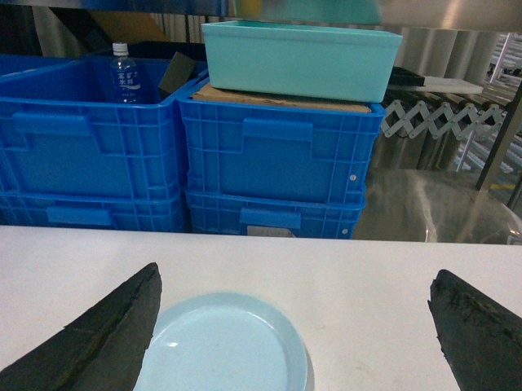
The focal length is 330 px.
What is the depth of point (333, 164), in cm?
51.5
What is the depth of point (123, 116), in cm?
45.5
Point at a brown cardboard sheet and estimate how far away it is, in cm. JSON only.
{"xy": [276, 98], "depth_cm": 55.3}
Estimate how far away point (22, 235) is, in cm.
51.3
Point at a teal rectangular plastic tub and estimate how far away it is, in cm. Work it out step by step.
Location: (297, 58)
Endpoints: (206, 52), (393, 68)
Span in the image = √((393 − 206)² + (68 − 52)²) = 188 px
Actual span ≈ 29.9 cm
Distance from the camera = focal length × actual span ÷ span in the image = 330 × 29.9 ÷ 188 = 52.5 cm
